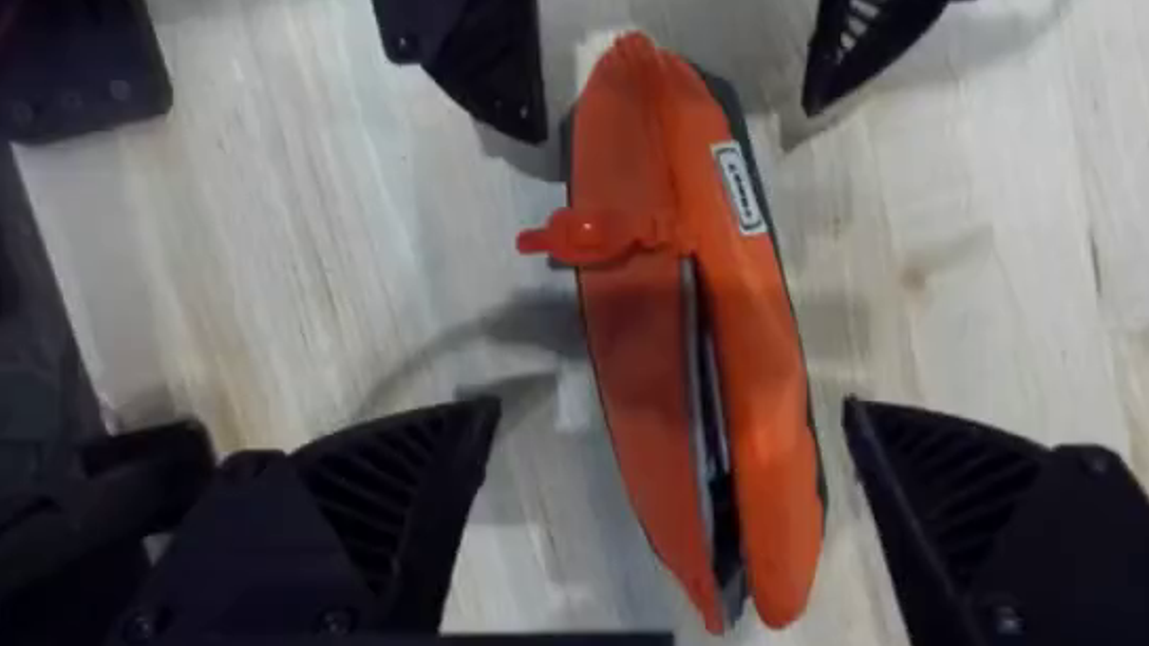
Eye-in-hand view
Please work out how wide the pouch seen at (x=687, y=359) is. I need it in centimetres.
8.1
